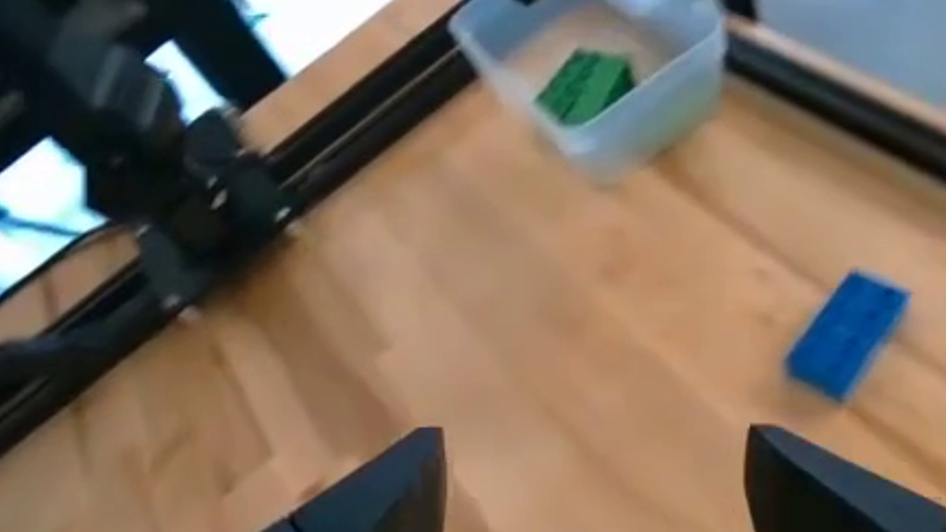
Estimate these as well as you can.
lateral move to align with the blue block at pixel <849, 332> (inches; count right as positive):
5.8
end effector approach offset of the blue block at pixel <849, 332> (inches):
9.4
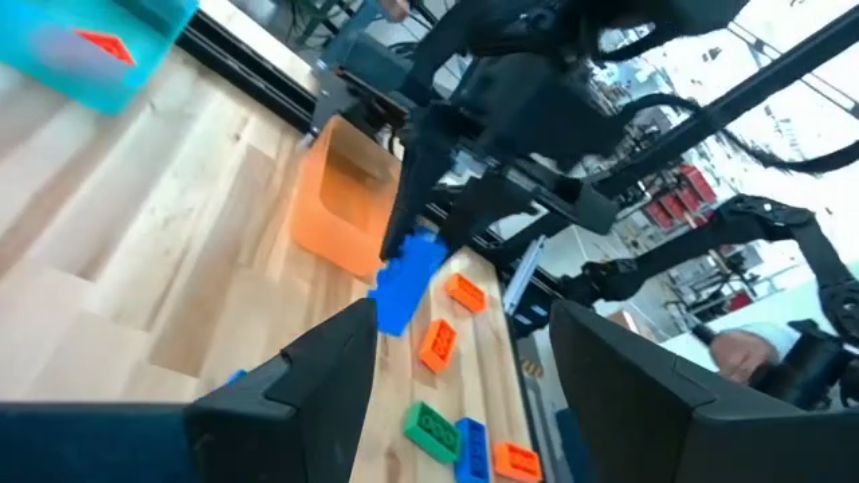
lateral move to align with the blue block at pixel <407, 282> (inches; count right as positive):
-1.1
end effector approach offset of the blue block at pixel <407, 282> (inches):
6.3
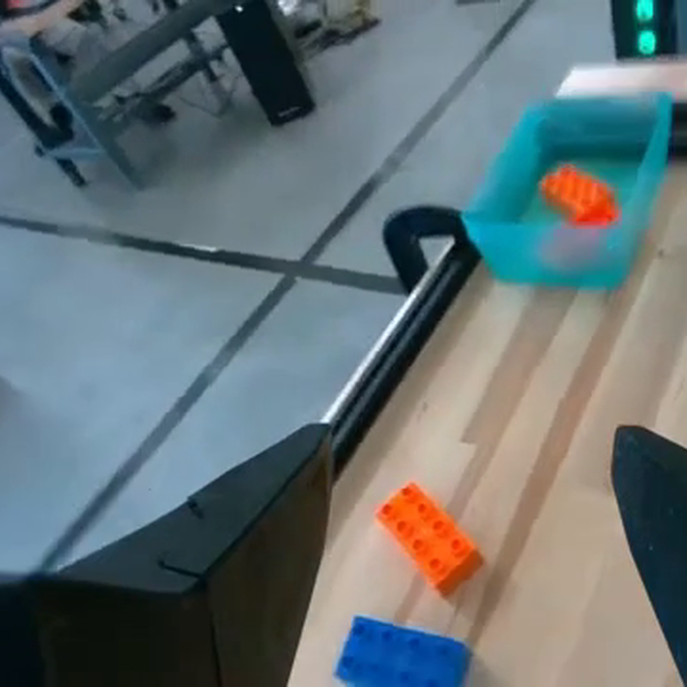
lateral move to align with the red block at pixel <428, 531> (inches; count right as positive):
-0.4
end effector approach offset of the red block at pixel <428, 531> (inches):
8.0
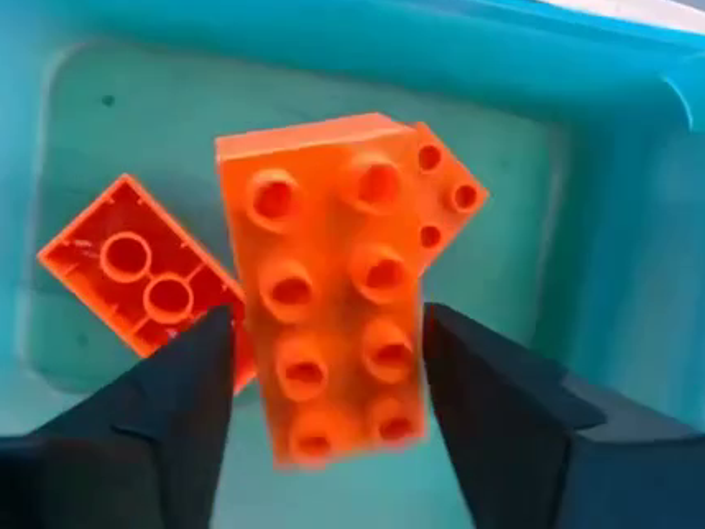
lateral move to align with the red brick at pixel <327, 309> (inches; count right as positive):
-0.1
